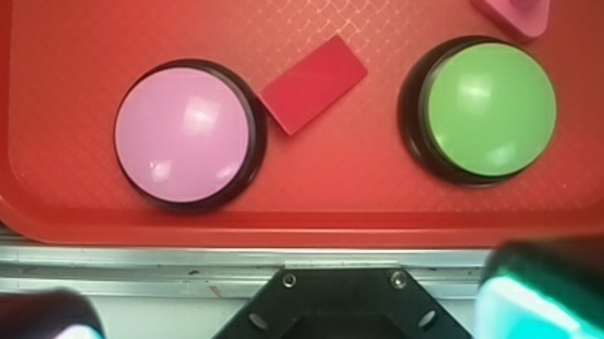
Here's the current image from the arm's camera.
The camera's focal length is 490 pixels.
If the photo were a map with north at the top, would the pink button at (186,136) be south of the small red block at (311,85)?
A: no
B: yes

B: yes

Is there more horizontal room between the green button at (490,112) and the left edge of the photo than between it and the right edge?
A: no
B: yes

B: yes

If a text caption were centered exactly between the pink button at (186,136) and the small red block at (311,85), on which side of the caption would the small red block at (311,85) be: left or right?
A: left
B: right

B: right

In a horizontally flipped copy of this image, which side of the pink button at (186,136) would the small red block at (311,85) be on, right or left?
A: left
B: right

A: left

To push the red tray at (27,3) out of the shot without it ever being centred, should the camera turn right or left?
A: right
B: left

A: right

